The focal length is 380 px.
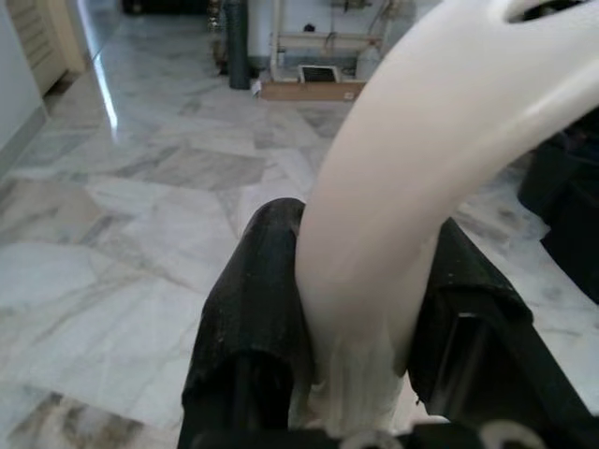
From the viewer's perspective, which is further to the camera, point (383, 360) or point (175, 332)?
point (175, 332)

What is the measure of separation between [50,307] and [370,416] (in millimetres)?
1159

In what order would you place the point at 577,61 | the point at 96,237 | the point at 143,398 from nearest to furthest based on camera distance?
1. the point at 577,61
2. the point at 143,398
3. the point at 96,237

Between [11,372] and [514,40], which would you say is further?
[11,372]

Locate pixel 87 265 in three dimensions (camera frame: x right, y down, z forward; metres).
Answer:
(-0.638, 0.135, 1.120)

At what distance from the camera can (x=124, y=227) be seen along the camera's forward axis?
1.26 m

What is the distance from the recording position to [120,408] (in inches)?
32.41

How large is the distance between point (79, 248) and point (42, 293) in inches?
7.15

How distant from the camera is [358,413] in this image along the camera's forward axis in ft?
0.25

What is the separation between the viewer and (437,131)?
6.5 centimetres

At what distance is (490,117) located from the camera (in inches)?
2.43

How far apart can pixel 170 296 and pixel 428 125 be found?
3.543 feet

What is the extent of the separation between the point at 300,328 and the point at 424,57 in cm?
5.3

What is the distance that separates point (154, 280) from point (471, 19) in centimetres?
114.3

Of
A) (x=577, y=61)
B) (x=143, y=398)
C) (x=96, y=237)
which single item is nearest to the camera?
(x=577, y=61)

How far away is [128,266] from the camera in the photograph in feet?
3.70

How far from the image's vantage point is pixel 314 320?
0.06 meters

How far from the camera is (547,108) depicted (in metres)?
0.06

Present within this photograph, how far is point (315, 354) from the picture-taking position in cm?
6.5

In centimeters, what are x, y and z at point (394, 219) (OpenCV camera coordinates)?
(1.8, 0.0, 7.2)

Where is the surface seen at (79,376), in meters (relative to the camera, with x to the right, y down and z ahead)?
(-0.513, 0.360, 0.866)

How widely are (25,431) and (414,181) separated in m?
1.03

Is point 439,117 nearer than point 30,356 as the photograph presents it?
Yes
